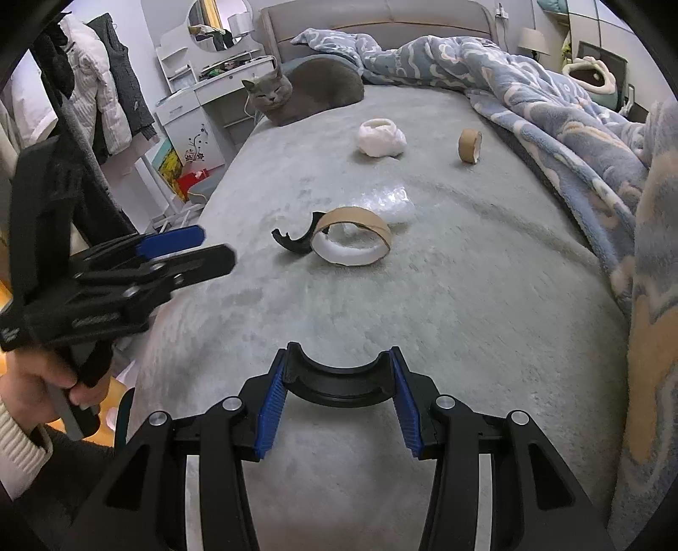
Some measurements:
Input: please estimate depth for the wide cardboard tape core @ [352, 242]
(in cm) Answer in JSON.
Output: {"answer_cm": 21.3}
Input: please estimate depth for the grey cat @ [297, 96]
(in cm) Answer in JSON.
Output: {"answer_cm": 51.0}
Input: please estimate depth for the spot at pixel [176, 357]
(in cm) Answer in JSON.
Output: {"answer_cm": 17.4}
Input: please estimate depth for the small cardboard core @ [469, 145]
(in cm) Answer in JSON.
Output: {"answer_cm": 24.4}
Input: please estimate depth for the white dresser @ [204, 115]
(in cm) Answer in JSON.
Output: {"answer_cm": 115.5}
Input: please estimate depth for the black plastic clip @ [297, 242]
(in cm) Answer in JSON.
Output: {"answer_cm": 21.2}
